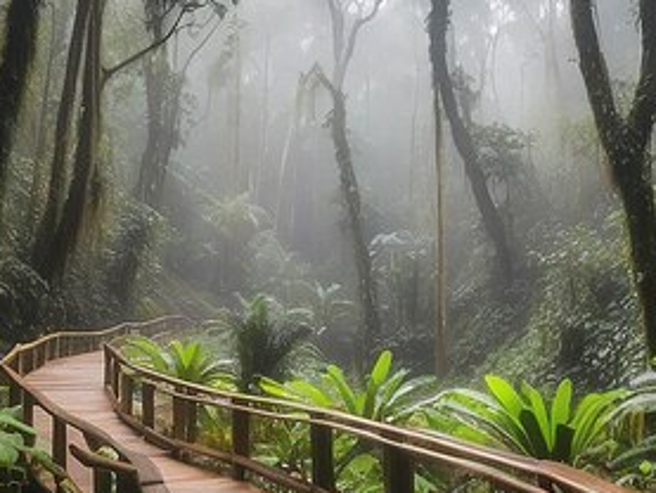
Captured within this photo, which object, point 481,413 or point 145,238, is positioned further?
point 145,238

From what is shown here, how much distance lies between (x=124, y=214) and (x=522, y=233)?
1159cm

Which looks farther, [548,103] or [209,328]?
[548,103]

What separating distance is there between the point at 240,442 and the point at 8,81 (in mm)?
5391

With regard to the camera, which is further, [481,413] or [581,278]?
[581,278]

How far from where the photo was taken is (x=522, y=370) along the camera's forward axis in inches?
532

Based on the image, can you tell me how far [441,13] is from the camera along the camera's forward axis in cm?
1593

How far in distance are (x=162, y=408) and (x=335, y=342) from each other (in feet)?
44.2

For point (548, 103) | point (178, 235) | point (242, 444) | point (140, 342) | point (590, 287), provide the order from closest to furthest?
1. point (242, 444)
2. point (140, 342)
3. point (590, 287)
4. point (178, 235)
5. point (548, 103)

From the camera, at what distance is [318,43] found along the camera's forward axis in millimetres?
41489

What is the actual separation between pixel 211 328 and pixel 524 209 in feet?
34.5

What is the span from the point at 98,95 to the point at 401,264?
12576mm

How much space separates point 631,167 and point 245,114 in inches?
1419

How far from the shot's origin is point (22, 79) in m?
8.18

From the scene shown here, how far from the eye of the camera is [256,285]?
1066 inches

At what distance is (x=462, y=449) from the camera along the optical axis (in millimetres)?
2892

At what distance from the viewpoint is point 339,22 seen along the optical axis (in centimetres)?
2453

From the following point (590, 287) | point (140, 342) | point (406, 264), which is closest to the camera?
point (140, 342)

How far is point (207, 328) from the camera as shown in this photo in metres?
17.3

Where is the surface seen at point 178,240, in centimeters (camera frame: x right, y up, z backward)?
(-571, 26, -2572)

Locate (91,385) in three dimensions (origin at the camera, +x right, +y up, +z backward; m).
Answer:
(-3.61, -2.09, -10.32)

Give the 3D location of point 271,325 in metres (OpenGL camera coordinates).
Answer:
(-0.79, -1.09, -9.38)

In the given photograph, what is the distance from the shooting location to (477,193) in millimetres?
17820
